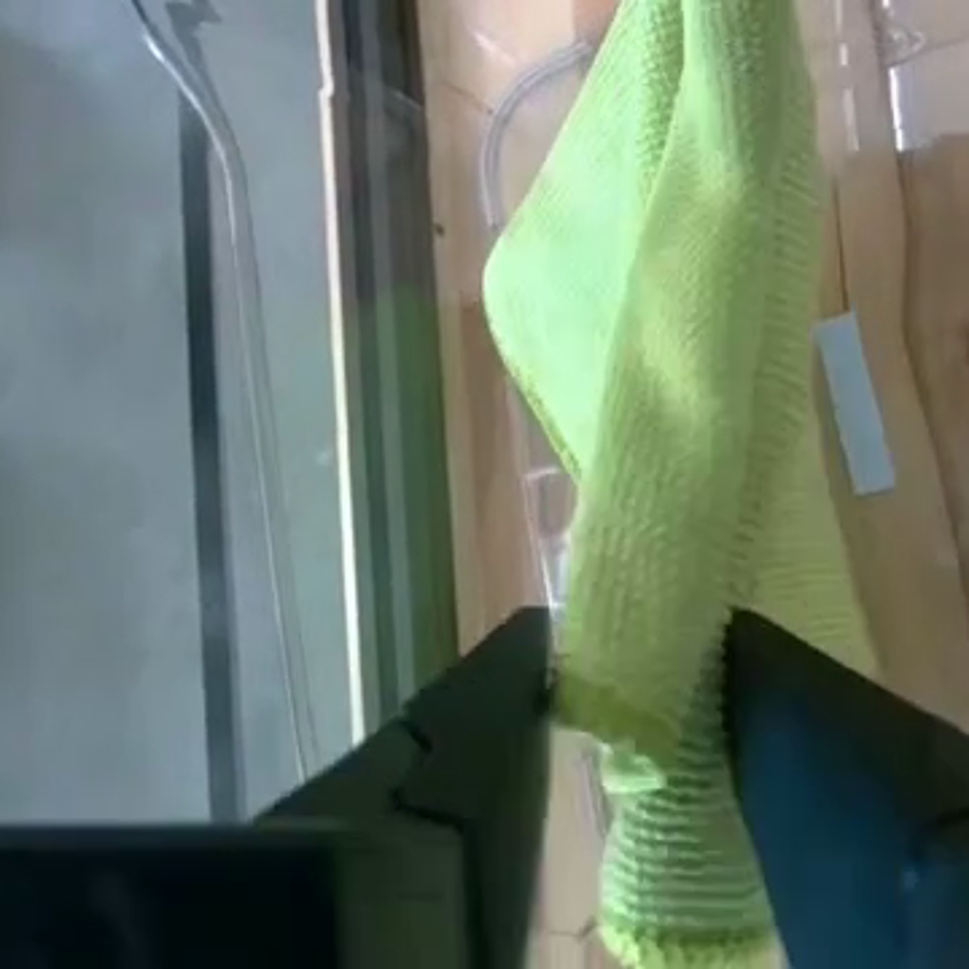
Query: pointing at the green towel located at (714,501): required horizontal and vertical move
Result: Correction is 1 cm to the right and 2 cm up.
